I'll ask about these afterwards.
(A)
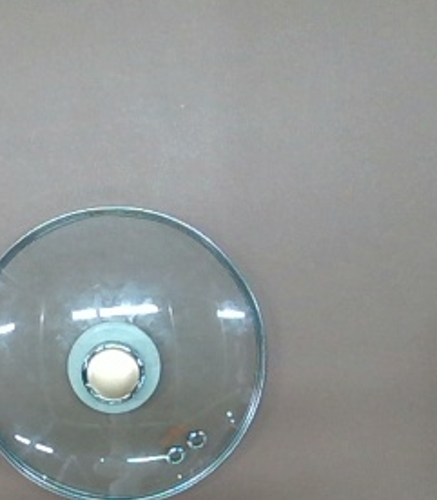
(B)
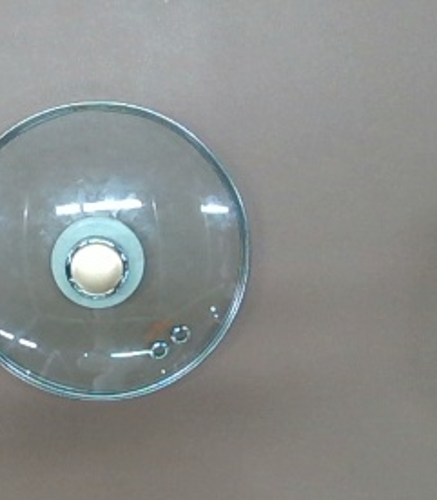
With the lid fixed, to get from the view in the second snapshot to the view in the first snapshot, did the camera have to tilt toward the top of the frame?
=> Yes.
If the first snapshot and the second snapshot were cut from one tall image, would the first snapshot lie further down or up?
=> Up.
